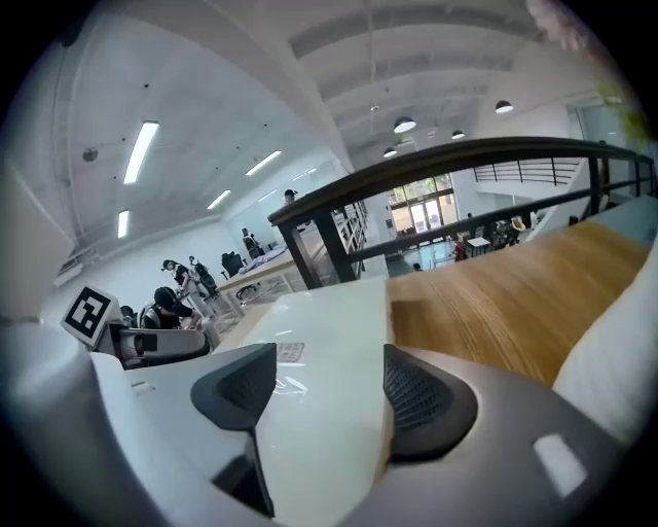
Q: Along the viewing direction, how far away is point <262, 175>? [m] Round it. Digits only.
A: 4.58
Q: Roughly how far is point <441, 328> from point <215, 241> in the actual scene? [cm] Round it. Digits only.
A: 685
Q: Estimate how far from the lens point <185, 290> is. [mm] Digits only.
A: 2385
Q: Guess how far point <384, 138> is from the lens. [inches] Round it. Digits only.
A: 197
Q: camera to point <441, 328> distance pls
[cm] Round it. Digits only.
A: 31
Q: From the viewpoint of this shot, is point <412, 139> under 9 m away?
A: yep
